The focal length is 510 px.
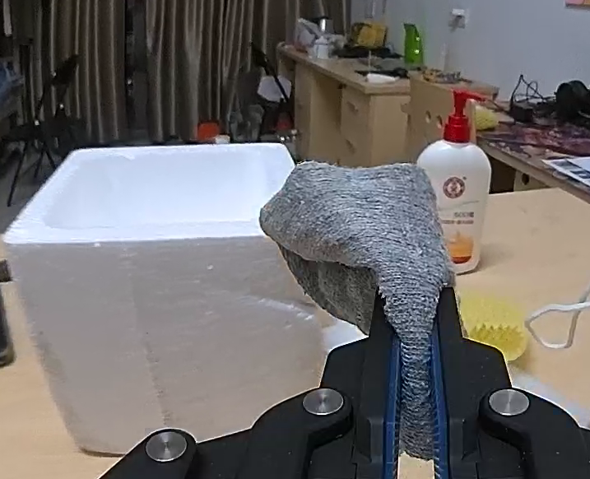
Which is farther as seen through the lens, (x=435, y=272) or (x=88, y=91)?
(x=88, y=91)

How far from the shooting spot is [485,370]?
0.087 metres

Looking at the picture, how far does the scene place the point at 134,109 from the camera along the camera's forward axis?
372.6cm

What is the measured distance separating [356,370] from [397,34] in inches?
116.65

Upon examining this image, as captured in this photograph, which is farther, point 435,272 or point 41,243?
point 41,243

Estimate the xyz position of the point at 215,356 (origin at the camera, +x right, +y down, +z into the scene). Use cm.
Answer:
(-4.7, 6.7, 28.3)

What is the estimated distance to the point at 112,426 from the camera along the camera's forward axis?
29.8 cm

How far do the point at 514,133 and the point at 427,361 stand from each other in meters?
1.166

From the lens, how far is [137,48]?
11.620 ft

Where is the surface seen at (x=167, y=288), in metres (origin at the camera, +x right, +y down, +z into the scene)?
(-0.067, 0.026, 0.260)

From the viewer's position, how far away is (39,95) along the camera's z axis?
3.304m

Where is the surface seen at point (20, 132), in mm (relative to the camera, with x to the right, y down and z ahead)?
(-1756, -587, 2805)

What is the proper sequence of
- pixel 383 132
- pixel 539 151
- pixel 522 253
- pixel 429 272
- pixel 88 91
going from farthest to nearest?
pixel 88 91 → pixel 383 132 → pixel 539 151 → pixel 522 253 → pixel 429 272

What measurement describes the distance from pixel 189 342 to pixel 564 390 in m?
0.284

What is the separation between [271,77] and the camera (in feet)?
10.055

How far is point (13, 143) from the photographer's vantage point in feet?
10.234

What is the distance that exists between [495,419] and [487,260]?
52.1 centimetres

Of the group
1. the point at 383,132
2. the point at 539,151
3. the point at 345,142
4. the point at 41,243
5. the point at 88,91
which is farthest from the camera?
the point at 88,91

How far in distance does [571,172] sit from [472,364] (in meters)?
0.909

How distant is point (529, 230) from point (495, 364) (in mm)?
600

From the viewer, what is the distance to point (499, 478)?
6.5 cm

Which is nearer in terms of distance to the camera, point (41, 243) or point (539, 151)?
point (41, 243)

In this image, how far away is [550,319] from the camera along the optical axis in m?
0.440
